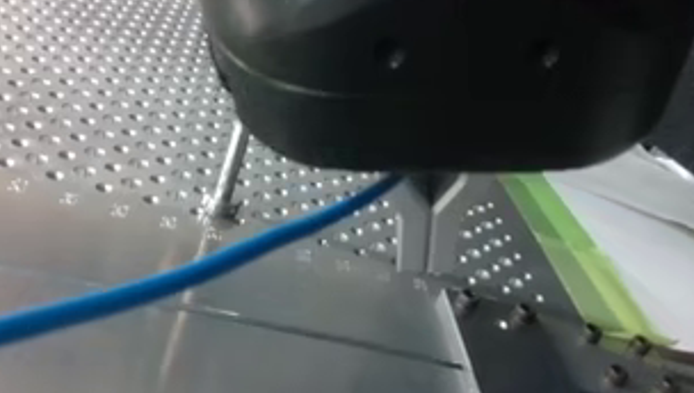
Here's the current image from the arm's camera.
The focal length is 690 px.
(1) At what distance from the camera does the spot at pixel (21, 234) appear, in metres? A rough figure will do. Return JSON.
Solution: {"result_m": 0.26}
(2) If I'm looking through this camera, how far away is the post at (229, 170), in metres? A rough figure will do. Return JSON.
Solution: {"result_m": 0.32}
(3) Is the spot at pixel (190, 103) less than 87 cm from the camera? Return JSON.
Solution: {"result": true}
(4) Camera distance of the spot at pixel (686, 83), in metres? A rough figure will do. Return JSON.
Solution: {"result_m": 0.86}
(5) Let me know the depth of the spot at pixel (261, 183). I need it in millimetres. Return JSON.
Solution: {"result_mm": 363}
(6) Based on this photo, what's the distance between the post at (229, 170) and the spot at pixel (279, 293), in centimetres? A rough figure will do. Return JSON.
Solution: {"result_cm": 7}
